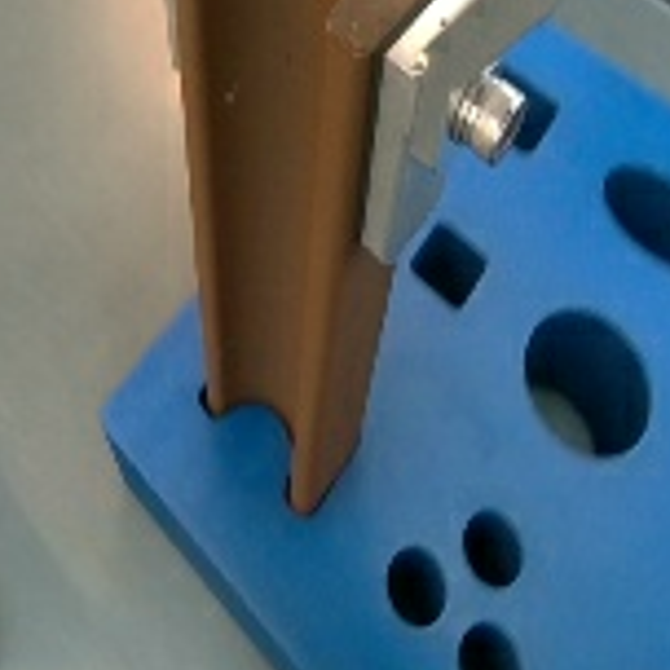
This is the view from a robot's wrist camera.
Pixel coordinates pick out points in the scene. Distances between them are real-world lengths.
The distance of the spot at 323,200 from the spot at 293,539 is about 11cm.
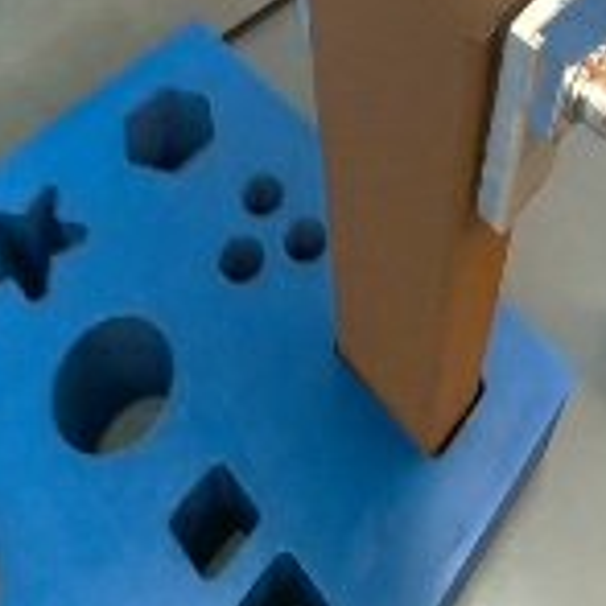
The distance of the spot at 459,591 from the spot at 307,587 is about 6cm.
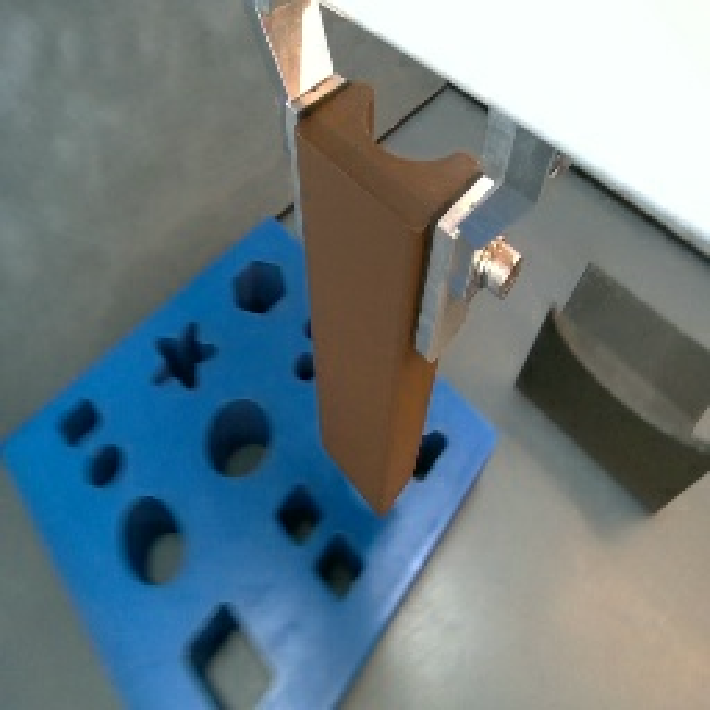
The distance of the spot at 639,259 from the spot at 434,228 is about 41cm.
